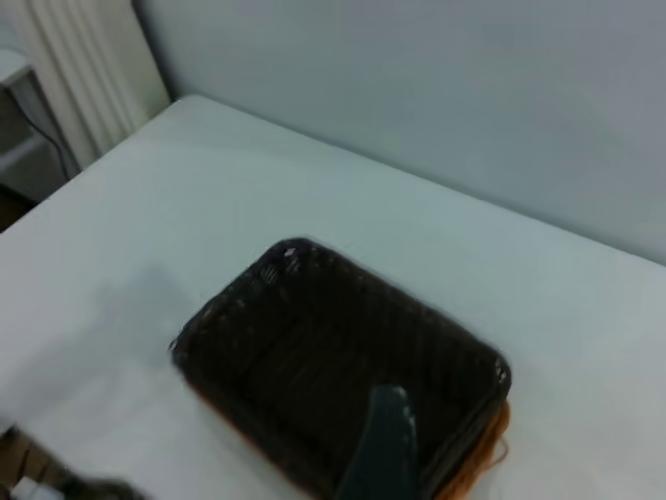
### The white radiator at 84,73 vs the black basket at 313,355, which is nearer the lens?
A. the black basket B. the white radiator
A. the black basket

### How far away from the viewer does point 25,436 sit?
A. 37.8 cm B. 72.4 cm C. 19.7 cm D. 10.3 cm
B. 72.4 cm

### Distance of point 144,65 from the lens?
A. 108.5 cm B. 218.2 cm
A. 108.5 cm

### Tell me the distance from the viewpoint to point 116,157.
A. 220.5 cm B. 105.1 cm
B. 105.1 cm

